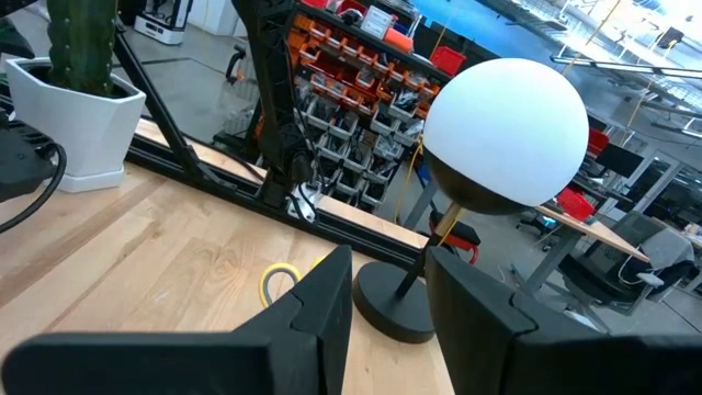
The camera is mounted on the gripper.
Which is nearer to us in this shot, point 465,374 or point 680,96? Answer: It's point 465,374.
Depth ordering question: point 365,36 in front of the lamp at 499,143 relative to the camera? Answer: no
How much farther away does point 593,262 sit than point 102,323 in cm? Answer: Roughly 256 centimetres farther from the camera.
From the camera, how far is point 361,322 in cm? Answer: I'd say 51 centimetres.
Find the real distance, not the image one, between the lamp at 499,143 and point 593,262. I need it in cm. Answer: The distance is about 316 centimetres.
